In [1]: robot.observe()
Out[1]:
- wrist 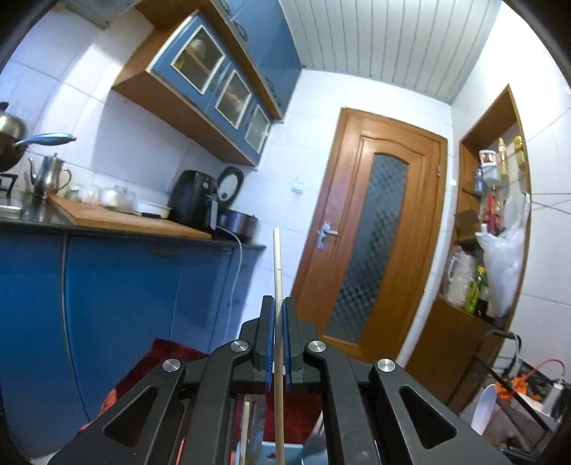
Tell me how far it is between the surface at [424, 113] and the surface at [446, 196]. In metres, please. 0.70 m
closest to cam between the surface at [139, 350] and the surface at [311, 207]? the surface at [139, 350]
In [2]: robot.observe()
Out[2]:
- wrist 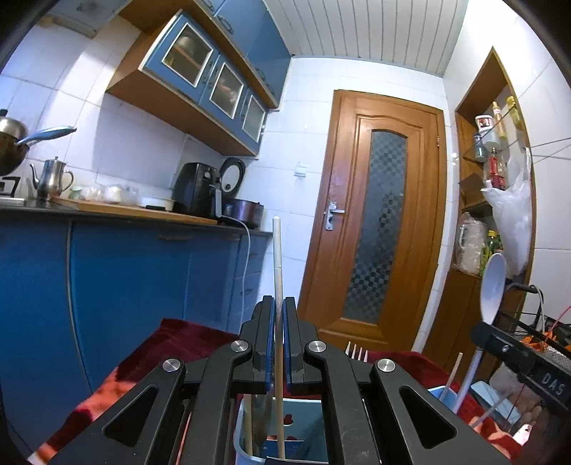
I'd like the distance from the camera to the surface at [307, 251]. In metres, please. 1.43 m
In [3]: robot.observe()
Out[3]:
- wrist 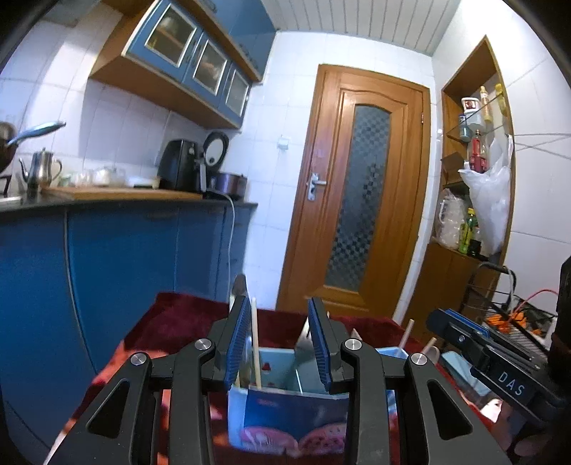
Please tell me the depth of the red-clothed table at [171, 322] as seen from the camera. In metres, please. 0.35 m
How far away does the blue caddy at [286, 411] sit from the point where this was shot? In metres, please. 0.14 m
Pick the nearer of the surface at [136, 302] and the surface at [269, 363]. the surface at [269, 363]
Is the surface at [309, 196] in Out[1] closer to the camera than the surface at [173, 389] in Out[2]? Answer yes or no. no
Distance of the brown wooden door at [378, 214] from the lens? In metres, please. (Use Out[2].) 1.28 m
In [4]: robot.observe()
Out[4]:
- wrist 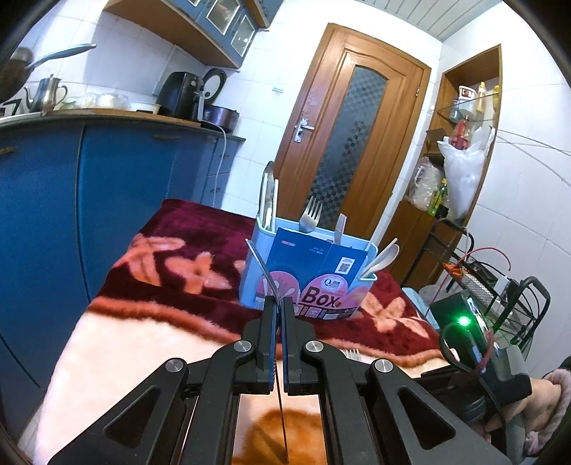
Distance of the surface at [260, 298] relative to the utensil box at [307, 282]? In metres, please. 0.06 m
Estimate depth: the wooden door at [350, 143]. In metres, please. 1.35 m
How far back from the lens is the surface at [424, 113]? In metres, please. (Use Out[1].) 1.23 m
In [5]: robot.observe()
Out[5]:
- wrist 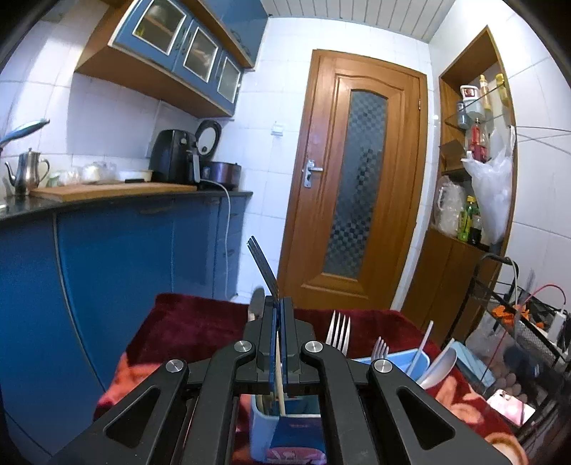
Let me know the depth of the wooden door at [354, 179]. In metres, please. 1.30 m
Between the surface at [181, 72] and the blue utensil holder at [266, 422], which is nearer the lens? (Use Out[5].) the blue utensil holder at [266, 422]
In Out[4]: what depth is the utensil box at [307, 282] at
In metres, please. 0.26 m
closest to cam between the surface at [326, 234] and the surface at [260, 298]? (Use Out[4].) the surface at [260, 298]
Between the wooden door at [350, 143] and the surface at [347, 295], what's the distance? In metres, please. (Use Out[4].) 1.37 m
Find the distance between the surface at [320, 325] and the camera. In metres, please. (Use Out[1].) 1.37 m
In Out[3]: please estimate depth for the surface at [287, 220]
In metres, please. 1.49 m
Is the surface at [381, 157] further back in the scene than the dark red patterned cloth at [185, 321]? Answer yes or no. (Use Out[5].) yes
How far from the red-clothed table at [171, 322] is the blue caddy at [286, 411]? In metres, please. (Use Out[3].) 0.30 m
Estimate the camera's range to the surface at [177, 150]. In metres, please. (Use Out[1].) 1.12 m
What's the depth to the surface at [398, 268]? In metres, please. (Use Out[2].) 1.25 m
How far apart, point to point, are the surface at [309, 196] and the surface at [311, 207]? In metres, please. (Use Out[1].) 0.08 m
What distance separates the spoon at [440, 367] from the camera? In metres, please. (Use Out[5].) 0.17 m
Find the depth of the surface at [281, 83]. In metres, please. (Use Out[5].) 1.25 m
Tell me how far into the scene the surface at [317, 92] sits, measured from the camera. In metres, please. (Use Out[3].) 1.27 m
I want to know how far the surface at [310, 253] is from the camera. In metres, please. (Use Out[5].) 1.45 m
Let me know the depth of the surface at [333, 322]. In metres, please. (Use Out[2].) 1.36 m
